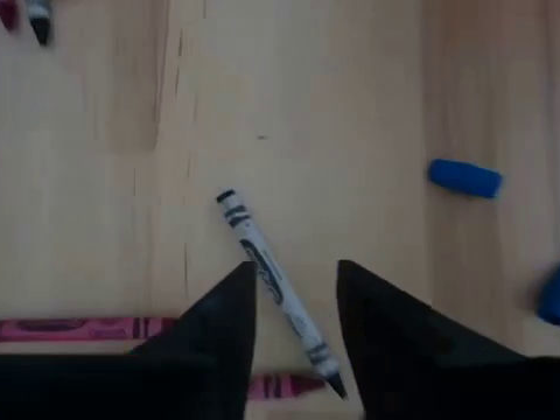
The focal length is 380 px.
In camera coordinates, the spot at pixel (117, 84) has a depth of 16.1 cm.
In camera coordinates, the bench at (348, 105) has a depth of 15.9 cm.
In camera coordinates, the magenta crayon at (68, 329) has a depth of 14.6 cm.
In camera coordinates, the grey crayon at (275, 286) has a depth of 14.9 cm.
